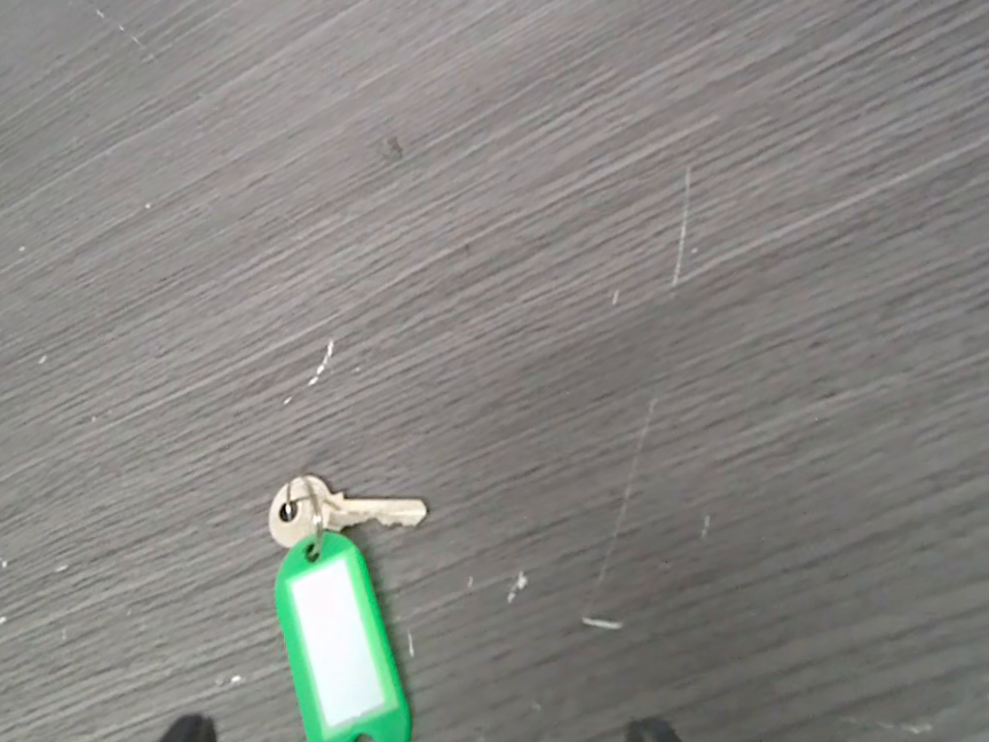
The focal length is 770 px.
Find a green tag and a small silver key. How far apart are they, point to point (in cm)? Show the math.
Green tag: pixel (326, 601), depth ≈ 16.6 cm
Small silver key: pixel (311, 511), depth ≈ 17.9 cm
Difference across the image ≈ 1.6 cm
Depth difference = 17.9 − 16.6 = 1.3 cm
Total distance = √(difference across the image² + depth difference²) = √(1.6² + 1.3²) = 2.1 cm
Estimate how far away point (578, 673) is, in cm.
14.4
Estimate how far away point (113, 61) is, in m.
0.289
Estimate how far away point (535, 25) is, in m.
0.211
